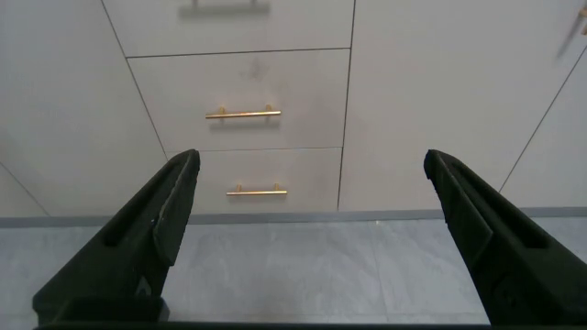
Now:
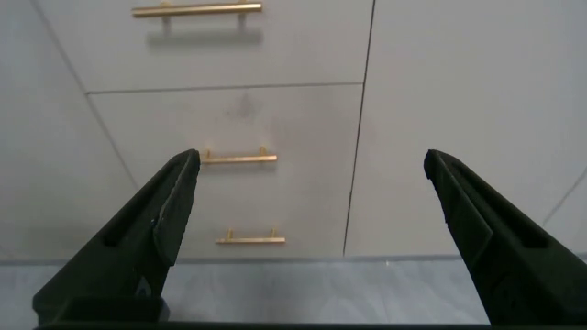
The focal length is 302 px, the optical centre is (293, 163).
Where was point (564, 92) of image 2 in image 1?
[513, 56]
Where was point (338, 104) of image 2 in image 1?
[331, 67]
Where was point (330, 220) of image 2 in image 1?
[326, 177]
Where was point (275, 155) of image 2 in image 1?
[279, 111]
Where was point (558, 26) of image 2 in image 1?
[500, 0]
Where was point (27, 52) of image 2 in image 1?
[85, 21]
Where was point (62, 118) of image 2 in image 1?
[106, 79]
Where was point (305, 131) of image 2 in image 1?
[304, 91]
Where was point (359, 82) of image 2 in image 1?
[347, 47]
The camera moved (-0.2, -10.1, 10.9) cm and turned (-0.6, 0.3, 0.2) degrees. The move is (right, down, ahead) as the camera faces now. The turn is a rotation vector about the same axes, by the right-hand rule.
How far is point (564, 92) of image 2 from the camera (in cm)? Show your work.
Same point in image 1: (513, 56)
Lens distortion: small
Without the rotation = (513, 56) rotated by (0.6, -0.3, -0.2) degrees = (511, 52)
Parallax in x = 511 − 564 = -53 px
Pixels from centre = 511 − 293 = 218 px
Depth = (focal length × move right − pixels from centre × move ahead) / parallax = (302 × (-0.2) − 218 × 10.9) / (-53) = (-60.4 − 2376.2) / (-53) = -2436.6 / (-53) = 46.0 cm
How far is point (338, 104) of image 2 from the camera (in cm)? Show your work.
Same point in image 1: (331, 67)
Lens distortion: small
Without the rotation = (331, 67) rotated by (0.6, -0.3, -0.2) degrees = (329, 63)
Parallax in y = 63 − 104 = -41 px
Pixels from centre = 63 − 163 = -100 px
Depth = (focal length × move down − pixels from centre × move ahead) / parallax = (302 × (-10.1) − (-100) × 10.9) / (-41) = (-3050.2 − (-1090)) / (-41) = -1960.2 / (-41) = 47.8 cm
